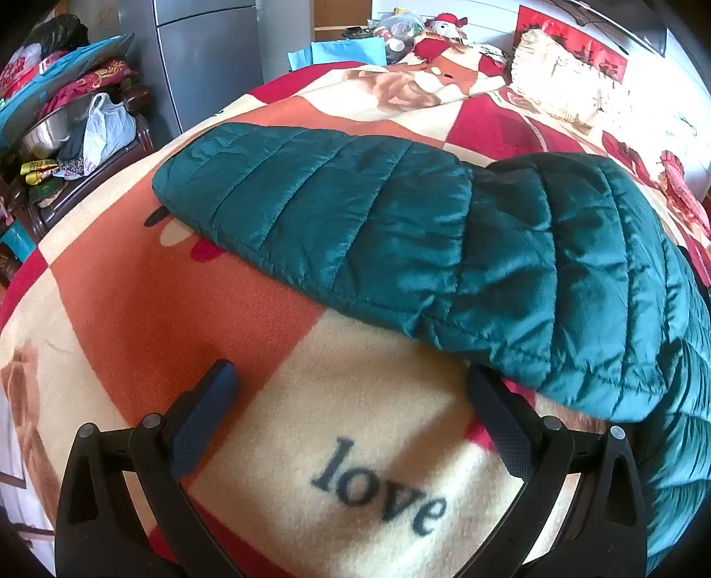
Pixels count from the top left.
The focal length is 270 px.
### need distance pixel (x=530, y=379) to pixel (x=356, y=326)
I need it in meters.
Approximately 0.080 meters

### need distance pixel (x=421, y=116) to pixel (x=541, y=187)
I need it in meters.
Approximately 0.240 meters

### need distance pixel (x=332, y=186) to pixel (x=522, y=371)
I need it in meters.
Approximately 0.127 meters

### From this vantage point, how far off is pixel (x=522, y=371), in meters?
Approximately 0.085 meters

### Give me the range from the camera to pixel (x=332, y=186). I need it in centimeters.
Approximately 14.0 centimeters

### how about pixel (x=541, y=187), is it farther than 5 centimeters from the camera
Yes

